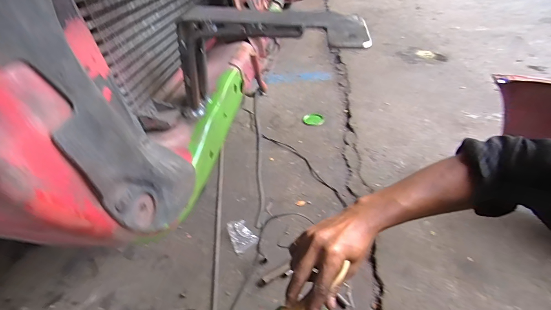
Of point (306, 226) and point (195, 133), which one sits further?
point (306, 226)

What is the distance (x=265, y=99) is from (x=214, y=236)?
38.57 inches

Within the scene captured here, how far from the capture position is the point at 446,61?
5.617 ft

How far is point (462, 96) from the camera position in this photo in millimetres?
1352

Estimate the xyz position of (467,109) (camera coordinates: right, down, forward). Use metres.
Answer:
(0.860, -0.205, 1.278)

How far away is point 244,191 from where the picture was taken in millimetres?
1084

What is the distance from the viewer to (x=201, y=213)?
1.00 metres

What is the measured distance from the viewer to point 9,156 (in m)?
0.12

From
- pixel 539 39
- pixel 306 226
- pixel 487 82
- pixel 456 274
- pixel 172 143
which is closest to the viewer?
pixel 172 143

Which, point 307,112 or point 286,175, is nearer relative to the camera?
point 286,175

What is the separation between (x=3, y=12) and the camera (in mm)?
120

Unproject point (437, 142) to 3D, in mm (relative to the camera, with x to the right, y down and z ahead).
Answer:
(645, -51, 1137)

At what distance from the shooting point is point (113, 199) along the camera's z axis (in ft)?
0.57

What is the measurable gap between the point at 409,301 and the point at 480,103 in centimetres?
102.9

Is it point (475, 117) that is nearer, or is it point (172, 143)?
point (172, 143)

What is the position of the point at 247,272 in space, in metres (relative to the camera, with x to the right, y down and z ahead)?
(-0.080, 0.335, 0.815)

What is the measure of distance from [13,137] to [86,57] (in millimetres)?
117

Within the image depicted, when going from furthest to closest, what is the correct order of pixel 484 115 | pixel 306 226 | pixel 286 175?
pixel 484 115, pixel 286 175, pixel 306 226

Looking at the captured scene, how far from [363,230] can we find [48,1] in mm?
337

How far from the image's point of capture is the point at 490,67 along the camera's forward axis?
153.9 cm

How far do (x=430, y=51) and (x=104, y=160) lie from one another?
2.13m

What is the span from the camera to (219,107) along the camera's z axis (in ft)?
1.18

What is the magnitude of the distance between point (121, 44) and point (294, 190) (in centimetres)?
83.3
